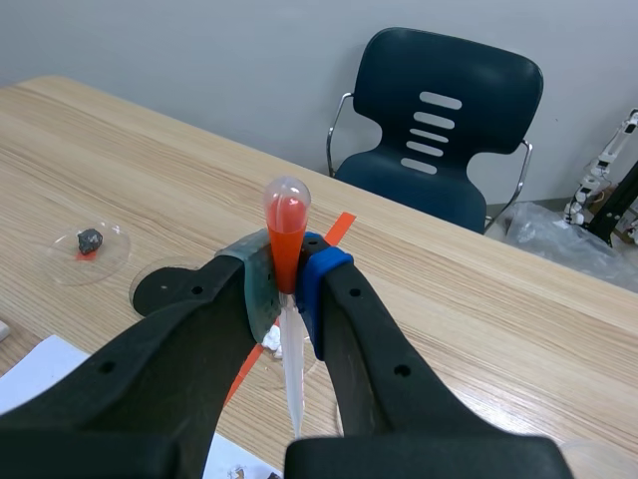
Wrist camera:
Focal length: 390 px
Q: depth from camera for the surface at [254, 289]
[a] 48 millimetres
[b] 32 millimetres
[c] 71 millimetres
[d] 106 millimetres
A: d
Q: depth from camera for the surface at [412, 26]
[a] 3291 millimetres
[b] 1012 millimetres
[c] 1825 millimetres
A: b
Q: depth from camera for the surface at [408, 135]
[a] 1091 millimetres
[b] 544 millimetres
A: a
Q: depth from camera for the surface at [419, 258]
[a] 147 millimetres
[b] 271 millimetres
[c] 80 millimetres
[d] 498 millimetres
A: d
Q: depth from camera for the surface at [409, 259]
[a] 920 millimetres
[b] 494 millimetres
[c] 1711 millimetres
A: b
